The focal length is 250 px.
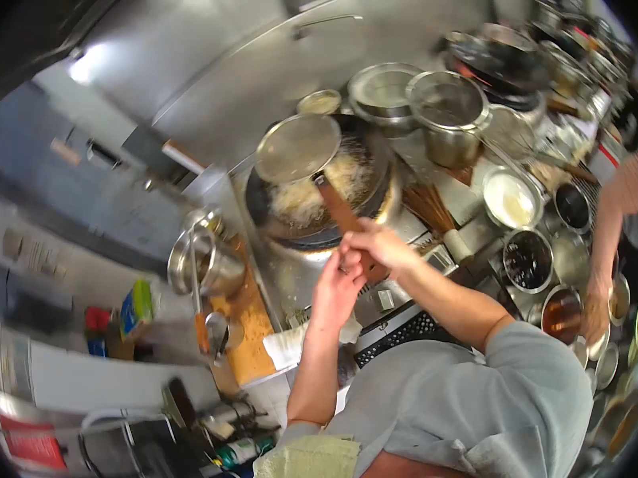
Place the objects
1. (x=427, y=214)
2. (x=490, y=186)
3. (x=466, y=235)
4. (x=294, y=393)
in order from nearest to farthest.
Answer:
(x=294, y=393) < (x=490, y=186) < (x=466, y=235) < (x=427, y=214)

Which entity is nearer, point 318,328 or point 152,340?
point 318,328

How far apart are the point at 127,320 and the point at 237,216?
1304 millimetres

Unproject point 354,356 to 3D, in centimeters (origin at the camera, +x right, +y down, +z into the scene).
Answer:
(20.2, 65.9, 124.9)

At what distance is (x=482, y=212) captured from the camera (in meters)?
0.60

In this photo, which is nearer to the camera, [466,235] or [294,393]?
[294,393]

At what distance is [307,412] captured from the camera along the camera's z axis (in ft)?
1.15

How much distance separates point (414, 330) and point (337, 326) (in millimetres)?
993

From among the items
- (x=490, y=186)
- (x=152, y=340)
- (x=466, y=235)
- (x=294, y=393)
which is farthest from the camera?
(x=152, y=340)

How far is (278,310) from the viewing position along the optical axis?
0.82m

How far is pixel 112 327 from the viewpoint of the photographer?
52.77 inches

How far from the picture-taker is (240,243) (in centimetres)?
86.1

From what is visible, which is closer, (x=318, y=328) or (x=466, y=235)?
(x=318, y=328)

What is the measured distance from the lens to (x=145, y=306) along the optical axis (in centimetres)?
135.2

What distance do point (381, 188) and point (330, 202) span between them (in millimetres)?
256

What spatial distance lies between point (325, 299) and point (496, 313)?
28.5cm

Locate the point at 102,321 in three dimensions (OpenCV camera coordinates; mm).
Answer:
(-1774, 675, 1327)

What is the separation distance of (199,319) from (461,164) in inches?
34.05

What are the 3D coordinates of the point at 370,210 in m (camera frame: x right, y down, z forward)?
(0.144, -0.079, 0.667)

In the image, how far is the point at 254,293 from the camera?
77.7 centimetres

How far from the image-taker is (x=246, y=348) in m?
0.70

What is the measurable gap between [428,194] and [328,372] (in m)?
0.53

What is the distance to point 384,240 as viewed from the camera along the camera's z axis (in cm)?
34.1
